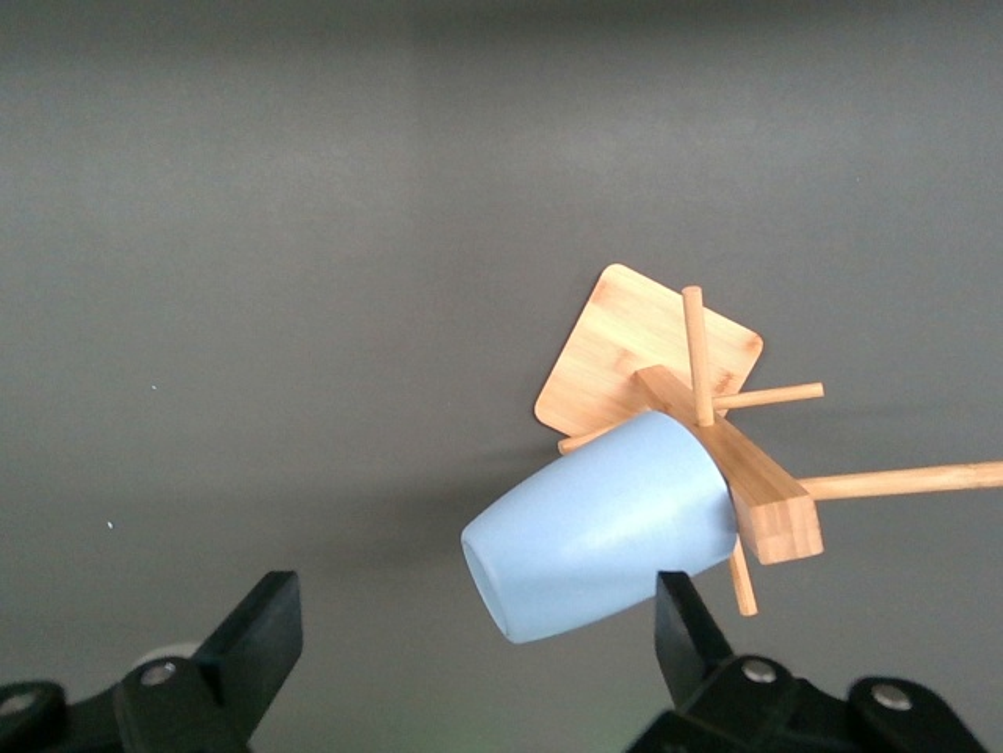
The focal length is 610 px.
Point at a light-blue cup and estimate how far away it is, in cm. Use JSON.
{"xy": [572, 548], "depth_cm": 25.8}
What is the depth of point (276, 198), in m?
0.564
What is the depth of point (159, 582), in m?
0.625
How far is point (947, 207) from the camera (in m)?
0.529
